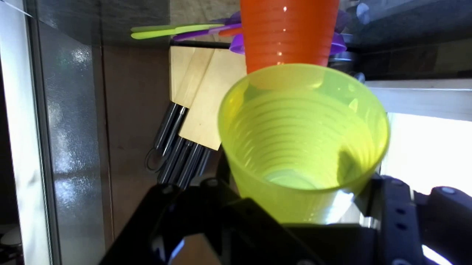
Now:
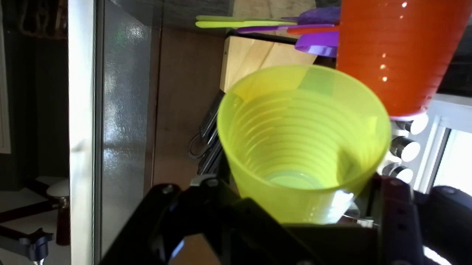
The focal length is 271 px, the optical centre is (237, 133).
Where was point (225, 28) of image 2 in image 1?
[163, 38]
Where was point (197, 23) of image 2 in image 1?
[132, 35]
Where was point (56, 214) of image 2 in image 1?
[15, 263]
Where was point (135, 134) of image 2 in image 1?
[87, 157]
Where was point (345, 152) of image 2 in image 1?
moved
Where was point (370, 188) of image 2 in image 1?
on the gripper
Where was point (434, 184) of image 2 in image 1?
[381, 164]
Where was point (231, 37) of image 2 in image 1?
[171, 48]
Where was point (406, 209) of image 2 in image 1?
on the gripper
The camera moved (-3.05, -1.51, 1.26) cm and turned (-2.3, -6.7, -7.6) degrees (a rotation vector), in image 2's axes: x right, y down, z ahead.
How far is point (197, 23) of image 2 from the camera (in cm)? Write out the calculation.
Match in image 1: (132, 35)
Lens distortion: small
With the camera's turn undone = (132, 35) rotated by (2.3, 6.7, 7.6) degrees = (180, 15)
Disparity in x = 180 - 197 = -17 px
Pixels from centre = 180 - 237 = -57 px
Depth = (focal length * move right - pixels from centre * move ahead) / disparity = (271 * (-3.05) - (-57) * 1.26) / (-17) = (-826.55 - (-71.82)) / (-17) = -754.73 / (-17) = 44.4 cm
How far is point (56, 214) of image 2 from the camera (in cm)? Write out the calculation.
Match in image 1: (15, 263)
Lens distortion: small
With the camera's turn undone = (15, 263) rotated by (2.3, 6.7, 7.6) degrees = (54, 214)
Disparity in x = 54 - 56 = -2 px, too small to triangulate
Depth ~ 253.1 cm
